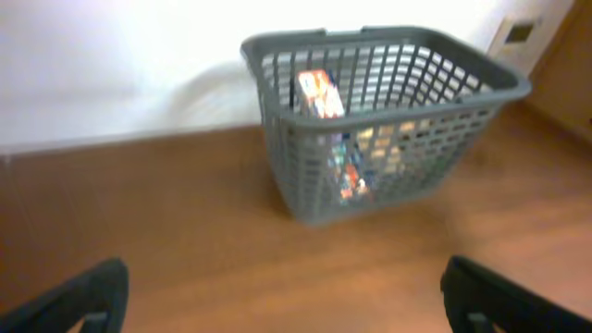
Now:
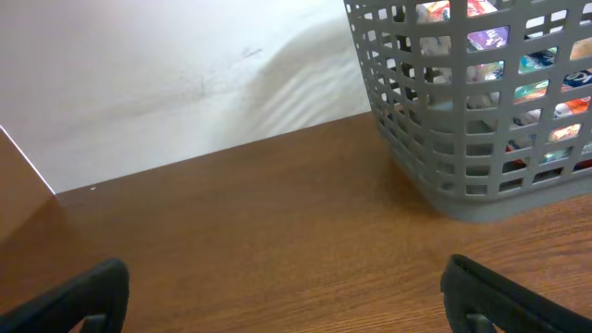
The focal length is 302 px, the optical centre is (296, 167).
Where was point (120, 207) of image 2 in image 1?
[50, 186]
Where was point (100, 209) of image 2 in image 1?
[26, 186]
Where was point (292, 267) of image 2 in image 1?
[205, 246]
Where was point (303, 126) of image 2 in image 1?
[214, 128]
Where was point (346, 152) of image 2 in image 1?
[245, 161]
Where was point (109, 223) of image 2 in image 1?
[43, 201]
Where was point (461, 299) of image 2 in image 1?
on the gripper
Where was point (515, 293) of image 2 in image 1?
on the gripper
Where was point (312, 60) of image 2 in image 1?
[227, 83]
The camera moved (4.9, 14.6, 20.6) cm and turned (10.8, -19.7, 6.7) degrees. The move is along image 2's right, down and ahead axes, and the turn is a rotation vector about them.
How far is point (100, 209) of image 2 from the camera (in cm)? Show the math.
Match in image 1: (26, 186)
Lens distortion: small
Corrected for the turn = (26, 186) rotated by (-10.8, 19.7, -6.7) degrees = (174, 256)
Parallax in x = 174 - 100 = 74 px
Pixels from centre = 174 - 296 = -122 px
Depth = (focal length * move right - pixels from centre * move ahead) / parallax = (302 * 4.9 - (-122) * 20.6) / 74 = (1479.8 - (-2513.2)) / 74 = 3993 / 74 = 54.0 cm
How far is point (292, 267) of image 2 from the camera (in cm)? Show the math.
Match in image 1: (205, 246)
Lens distortion: small
Corrected for the turn = (205, 246) rotated by (-10.8, 19.7, -6.7) degrees = (322, 311)
Parallax in y = 311 - 267 = 44 px
Pixels from centre = 311 - 167 = 144 px
Depth = (focal length * move down - pixels from centre * move ahead) / parallax = (302 * 14.6 - 144 * 20.6) / 44 = (4409.2 - 2966.4) / 44 = 1442.8 / 44 = 32.8 cm
